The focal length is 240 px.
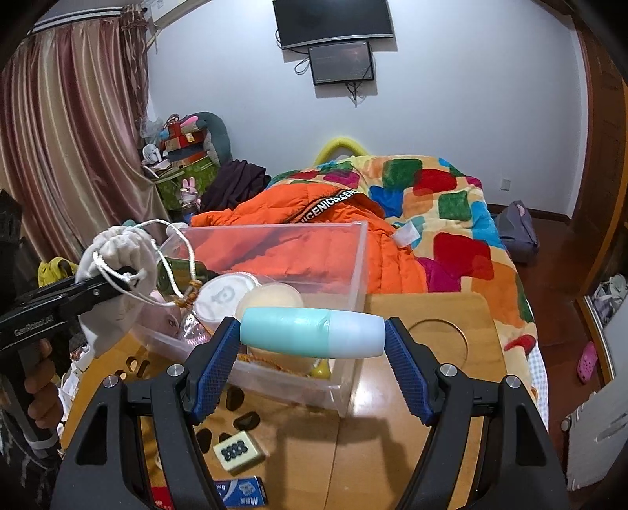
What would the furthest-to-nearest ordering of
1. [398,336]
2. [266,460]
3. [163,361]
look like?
[163,361]
[266,460]
[398,336]

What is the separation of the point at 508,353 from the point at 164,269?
46.6cm

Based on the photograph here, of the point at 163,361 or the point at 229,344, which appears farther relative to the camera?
the point at 163,361

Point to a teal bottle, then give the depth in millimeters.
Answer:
[311, 333], 101 millimeters

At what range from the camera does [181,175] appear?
1476mm

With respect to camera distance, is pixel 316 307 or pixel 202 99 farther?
pixel 202 99

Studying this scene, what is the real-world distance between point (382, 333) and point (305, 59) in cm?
176.1

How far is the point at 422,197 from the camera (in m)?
0.67

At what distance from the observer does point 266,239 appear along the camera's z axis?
0.27 metres

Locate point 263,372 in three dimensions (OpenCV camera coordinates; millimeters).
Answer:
(-27, 67, 132)

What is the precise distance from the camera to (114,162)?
125.3 centimetres

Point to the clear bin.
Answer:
[345,283]

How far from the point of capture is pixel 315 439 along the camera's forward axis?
0.15 meters

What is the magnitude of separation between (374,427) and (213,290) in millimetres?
190

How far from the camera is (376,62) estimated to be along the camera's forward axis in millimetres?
1116

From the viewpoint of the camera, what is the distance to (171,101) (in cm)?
151.0

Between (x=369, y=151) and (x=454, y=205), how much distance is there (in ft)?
3.80

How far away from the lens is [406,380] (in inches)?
3.06

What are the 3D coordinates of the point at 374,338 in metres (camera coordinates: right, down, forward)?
(0.029, 0.035, 0.101)
